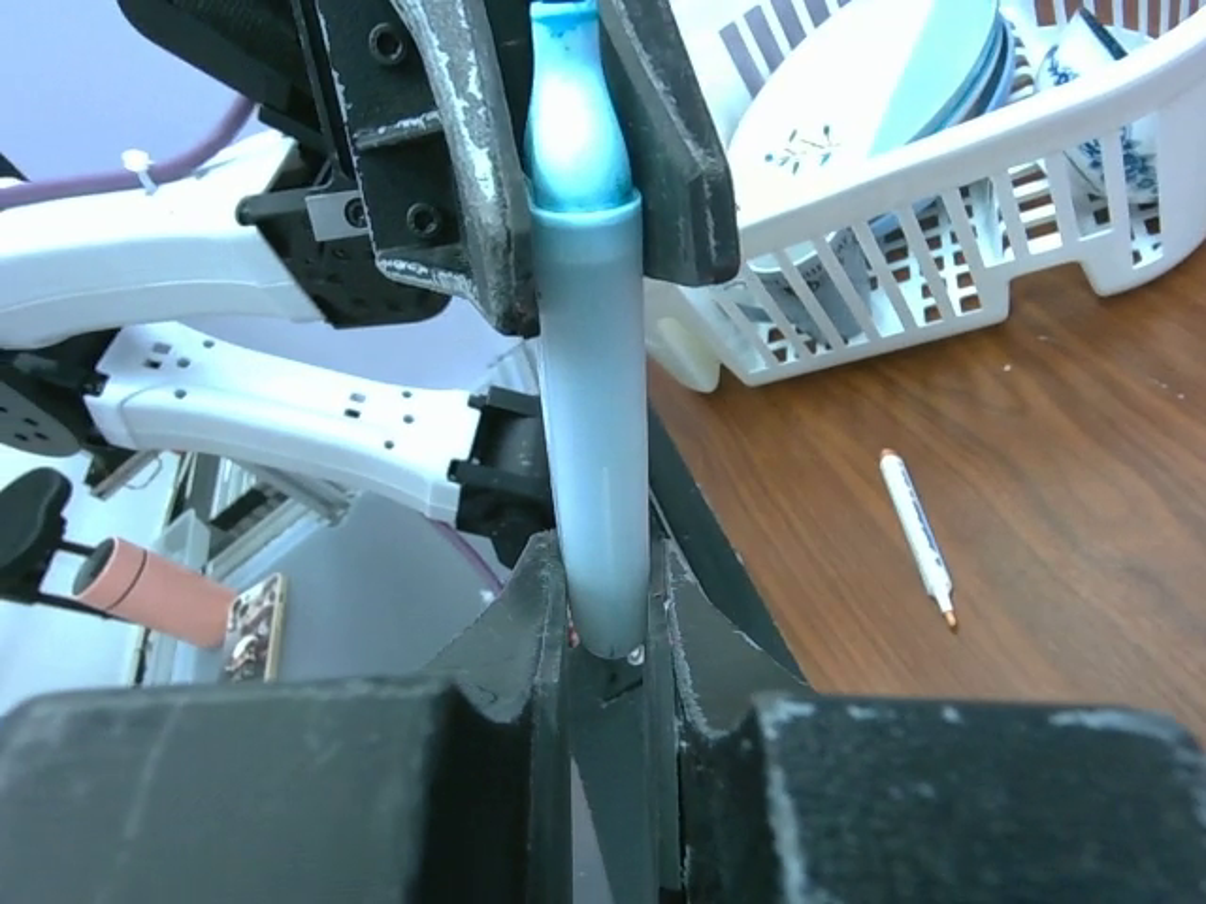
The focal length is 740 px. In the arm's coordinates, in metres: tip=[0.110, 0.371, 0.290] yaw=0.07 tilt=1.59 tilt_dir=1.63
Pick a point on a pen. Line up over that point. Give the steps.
Pen: at (914, 526)
Going straight down, the gripper lands at: (953, 847)
Error right in the picture ≈ 0.026 m (measured in the arm's xy plane; from this camera angle, the point appears left of the landing spot)
Error up in the picture ≈ 0.155 m
Picture right, in the arm's axes = (cos(yaw), sin(yaw)) = (cos(0.07), sin(0.07)) = (0.998, 0.070)
Picture up, in the arm's axes = (-sin(yaw), cos(yaw)) = (-0.070, 0.998)
Move = error right × picture right + error up × picture up = 0.026 × (0.998, 0.070) + 0.155 × (-0.070, 0.998) = (0.015, 0.157) m
Goal = tip + move = (0.110, 0.371) + (0.015, 0.157) = (0.125, 0.528) m
Length of the move = √(0.015² + 0.157²) = 0.158 m
Lined up already (within 0.02 m)? 0.158 ≥ 0.02, so no
